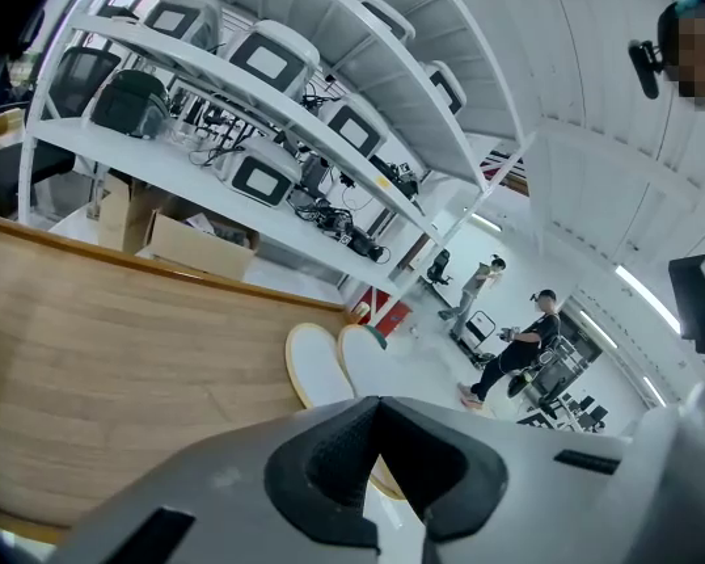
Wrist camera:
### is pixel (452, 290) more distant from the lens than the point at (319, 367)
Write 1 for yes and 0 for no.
1

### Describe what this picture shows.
A tilted wide-angle view from a gripper shows a bright white room with a wooden surface, metal shelves holding grey and white cases and cables, and people standing in the background.

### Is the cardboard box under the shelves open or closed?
The cardboard box is open.

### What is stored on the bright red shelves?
The shelves are white, not red, and they hold grey and white cases along with dark cables and equipment.

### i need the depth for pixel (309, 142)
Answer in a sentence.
It's 1.02 meters away.

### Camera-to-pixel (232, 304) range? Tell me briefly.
0.26 meters.

